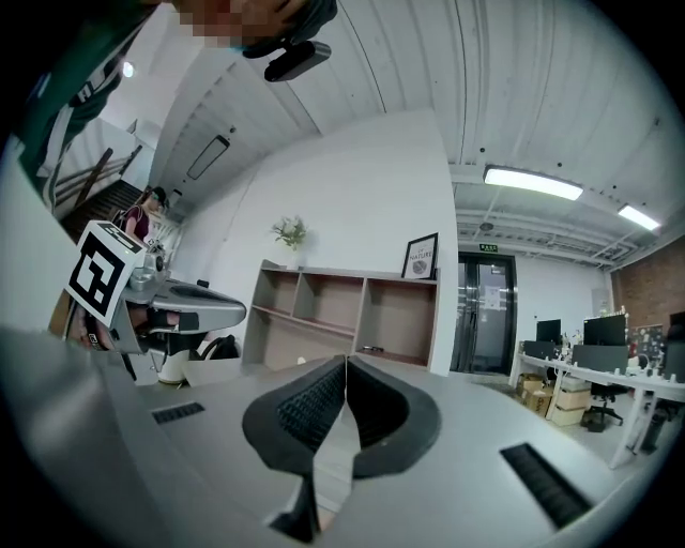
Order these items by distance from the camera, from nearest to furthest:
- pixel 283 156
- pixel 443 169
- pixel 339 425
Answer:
1. pixel 339 425
2. pixel 443 169
3. pixel 283 156

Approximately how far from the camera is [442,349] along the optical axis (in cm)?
53.6

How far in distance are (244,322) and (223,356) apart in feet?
0.899

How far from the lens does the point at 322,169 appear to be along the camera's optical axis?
113.1 cm

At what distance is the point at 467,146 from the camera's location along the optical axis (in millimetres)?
1201

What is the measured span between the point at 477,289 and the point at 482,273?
0.364 metres

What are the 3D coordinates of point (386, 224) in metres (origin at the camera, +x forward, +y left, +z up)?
(0.787, -0.205, 0.266)

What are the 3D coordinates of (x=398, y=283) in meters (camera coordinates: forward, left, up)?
(0.592, -0.197, -0.027)

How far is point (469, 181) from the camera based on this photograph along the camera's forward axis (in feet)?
4.614

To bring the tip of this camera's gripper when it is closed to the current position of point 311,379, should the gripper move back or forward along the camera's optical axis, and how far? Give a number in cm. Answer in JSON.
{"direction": "back", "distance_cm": 2.8}

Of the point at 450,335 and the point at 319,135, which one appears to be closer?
the point at 450,335

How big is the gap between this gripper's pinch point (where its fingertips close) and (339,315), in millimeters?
664

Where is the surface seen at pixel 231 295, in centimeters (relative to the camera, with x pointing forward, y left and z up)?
(115.2, 94.8, -16.4)

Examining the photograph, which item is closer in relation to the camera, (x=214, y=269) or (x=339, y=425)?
(x=339, y=425)

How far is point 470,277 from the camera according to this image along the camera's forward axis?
2883mm

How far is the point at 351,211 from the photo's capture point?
896mm

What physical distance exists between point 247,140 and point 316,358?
2597 millimetres

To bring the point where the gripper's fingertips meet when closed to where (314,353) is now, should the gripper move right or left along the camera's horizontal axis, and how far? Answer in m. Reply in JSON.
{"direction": "left", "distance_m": 0.157}

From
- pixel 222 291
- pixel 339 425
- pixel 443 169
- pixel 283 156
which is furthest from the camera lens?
pixel 283 156

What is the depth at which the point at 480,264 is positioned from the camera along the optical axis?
9.337 ft

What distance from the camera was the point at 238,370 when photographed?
65.9 centimetres

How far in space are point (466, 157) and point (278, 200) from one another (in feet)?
6.823

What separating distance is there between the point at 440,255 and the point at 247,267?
1298 mm

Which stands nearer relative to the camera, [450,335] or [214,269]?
[450,335]

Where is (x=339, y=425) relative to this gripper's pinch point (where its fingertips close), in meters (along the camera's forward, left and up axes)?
(0.351, 0.019, -0.490)

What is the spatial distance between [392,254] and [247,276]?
105.2cm

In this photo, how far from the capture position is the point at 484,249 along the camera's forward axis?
2.270 meters
